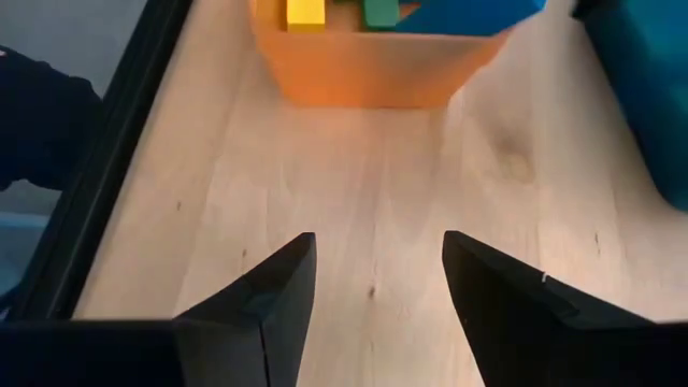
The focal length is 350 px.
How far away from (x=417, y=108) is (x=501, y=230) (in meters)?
0.09

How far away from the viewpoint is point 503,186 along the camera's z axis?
0.673ft

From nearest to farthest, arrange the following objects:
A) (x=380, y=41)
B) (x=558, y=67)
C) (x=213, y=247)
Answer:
(x=380, y=41) → (x=213, y=247) → (x=558, y=67)

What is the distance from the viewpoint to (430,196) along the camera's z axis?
0.20m

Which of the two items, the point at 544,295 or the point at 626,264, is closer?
the point at 544,295

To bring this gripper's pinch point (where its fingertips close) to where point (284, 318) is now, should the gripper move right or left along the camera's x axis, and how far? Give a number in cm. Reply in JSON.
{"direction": "left", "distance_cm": 2.2}

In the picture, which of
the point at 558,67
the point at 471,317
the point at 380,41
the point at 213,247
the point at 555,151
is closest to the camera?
the point at 471,317

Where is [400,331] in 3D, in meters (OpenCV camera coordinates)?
(0.030, 0.074, 0.184)

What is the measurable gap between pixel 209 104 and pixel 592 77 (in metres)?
0.25

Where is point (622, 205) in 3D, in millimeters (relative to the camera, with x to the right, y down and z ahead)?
(166, 8, 204)

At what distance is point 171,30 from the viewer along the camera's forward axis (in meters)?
0.23

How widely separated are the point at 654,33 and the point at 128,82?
31.1 cm

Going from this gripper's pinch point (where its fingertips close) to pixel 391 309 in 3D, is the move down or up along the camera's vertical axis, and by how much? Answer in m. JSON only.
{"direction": "down", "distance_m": 0.044}

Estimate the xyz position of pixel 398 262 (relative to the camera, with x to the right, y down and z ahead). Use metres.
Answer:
(0.031, 0.039, 0.194)

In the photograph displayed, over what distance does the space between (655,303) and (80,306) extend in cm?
30.5

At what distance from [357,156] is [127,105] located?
5.50 inches

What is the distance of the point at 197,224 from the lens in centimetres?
19.5

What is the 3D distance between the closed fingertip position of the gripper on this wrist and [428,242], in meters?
0.10

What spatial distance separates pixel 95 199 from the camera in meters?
0.19

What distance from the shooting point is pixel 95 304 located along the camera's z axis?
17.7 cm

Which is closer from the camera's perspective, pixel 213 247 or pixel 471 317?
pixel 471 317

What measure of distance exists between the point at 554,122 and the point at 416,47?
11.9 centimetres

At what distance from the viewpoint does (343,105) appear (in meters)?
0.22

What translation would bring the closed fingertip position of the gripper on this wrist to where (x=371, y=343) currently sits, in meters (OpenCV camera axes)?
(0.004, 0.060, 0.072)

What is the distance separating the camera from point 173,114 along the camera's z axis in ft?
0.69

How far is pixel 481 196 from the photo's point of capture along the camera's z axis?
20.3 cm

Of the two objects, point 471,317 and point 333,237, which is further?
point 333,237
